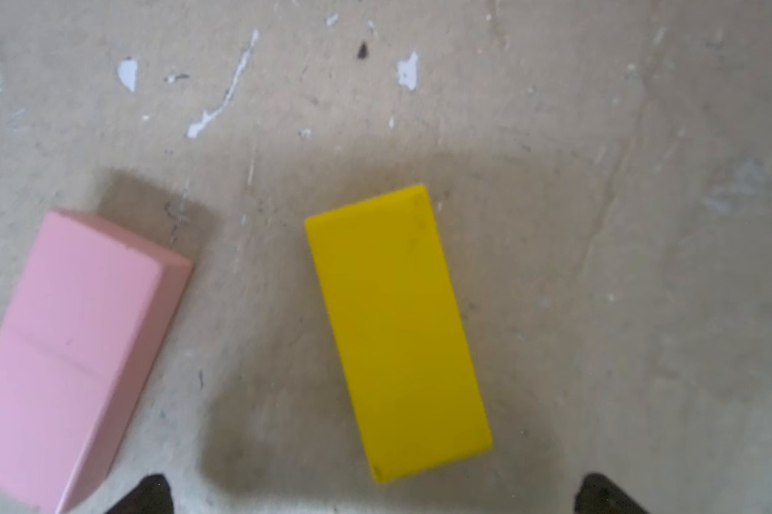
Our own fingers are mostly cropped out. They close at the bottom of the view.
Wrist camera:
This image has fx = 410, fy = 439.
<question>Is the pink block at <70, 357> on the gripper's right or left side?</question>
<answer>Left</answer>
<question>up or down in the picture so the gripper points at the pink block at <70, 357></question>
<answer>Up</answer>
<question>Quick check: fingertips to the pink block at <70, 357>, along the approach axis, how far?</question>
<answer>About 14 mm</answer>
